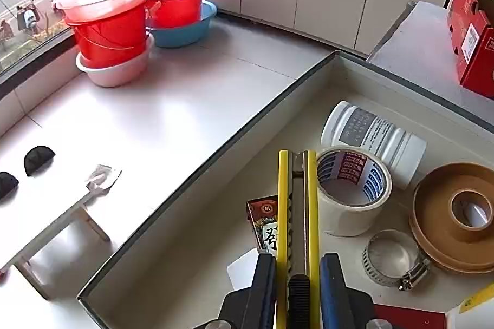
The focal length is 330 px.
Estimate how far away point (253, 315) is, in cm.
8.4
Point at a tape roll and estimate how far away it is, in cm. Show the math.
Pixel: (353, 191)
Edge pixels: (353, 147), (356, 235)
Size in pixels = √((356 − 353)² + (235 − 147)²) = 88 px
Real size ≈ 5.6 cm
Depth = focal length × real size / size in pixels = 330 × 5.6 / 88 = 21.0 cm
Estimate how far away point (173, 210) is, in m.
0.175
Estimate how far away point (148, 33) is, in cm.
117.6
